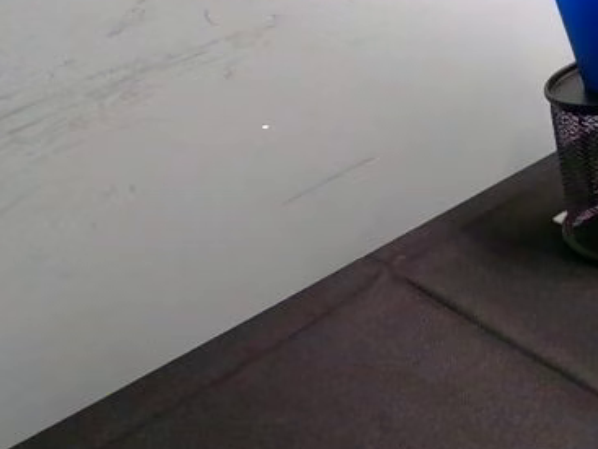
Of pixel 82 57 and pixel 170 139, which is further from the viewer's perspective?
pixel 170 139

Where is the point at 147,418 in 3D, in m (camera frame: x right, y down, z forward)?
(-0.095, 0.121, 0.394)

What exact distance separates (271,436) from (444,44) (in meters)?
0.560

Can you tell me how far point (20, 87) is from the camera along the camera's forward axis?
0.608 m

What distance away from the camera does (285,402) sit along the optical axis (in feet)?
1.201

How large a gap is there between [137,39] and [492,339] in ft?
1.505

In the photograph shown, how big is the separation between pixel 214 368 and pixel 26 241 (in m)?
0.341

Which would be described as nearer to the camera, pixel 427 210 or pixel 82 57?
pixel 82 57

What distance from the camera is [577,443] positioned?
28.1cm

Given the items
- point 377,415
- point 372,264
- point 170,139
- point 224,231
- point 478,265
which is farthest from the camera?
point 224,231

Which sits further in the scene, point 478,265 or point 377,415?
point 478,265

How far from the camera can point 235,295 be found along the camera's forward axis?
30.26 inches

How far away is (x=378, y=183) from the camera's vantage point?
2.597 feet

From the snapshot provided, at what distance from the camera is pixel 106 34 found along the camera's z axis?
623 mm

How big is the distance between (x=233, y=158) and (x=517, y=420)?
475 mm

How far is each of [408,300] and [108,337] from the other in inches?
17.02

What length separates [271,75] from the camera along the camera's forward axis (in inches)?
27.48

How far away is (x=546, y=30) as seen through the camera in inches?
31.91

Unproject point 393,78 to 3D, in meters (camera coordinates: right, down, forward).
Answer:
(0.108, -0.169, 0.753)

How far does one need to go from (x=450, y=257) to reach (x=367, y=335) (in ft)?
0.285

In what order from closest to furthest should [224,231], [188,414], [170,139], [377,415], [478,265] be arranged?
[377,415] < [188,414] < [478,265] < [170,139] < [224,231]

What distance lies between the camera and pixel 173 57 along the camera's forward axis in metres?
0.653

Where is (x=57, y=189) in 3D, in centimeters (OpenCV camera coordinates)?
(-25.1, -3.7, 65.2)
